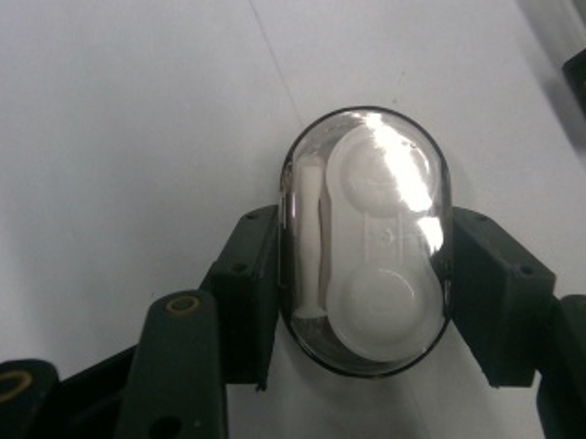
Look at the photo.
[INFO] nearer the camera, the spot at pixel (8, 108) or the spot at pixel (429, 273): The spot at pixel (429, 273).
[INFO] nearer the camera, the spot at pixel (462, 236) or the spot at pixel (136, 282): The spot at pixel (462, 236).
[INFO] nearer the camera, the spot at pixel (427, 231) or the spot at pixel (528, 182): The spot at pixel (427, 231).
[INFO] depth of the spot at pixel (500, 368): 6.9 centimeters.
